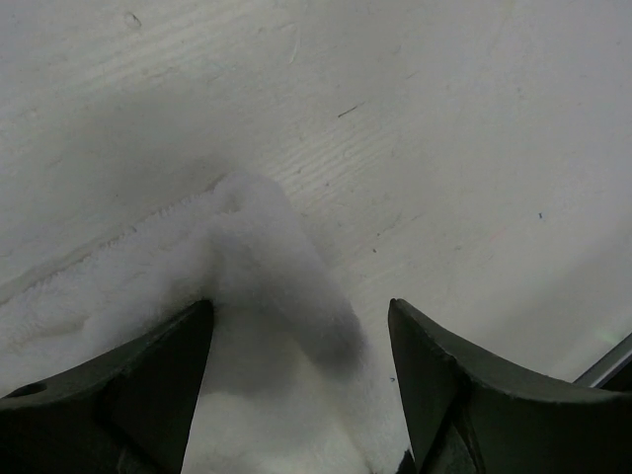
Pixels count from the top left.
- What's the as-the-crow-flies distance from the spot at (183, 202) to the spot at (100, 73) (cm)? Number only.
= 4.9
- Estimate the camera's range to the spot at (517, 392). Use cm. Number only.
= 6.2
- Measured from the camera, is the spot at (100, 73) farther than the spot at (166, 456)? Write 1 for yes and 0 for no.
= 1
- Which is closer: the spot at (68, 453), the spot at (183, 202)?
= spot at (68, 453)
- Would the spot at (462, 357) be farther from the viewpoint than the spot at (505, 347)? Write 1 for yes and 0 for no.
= 0
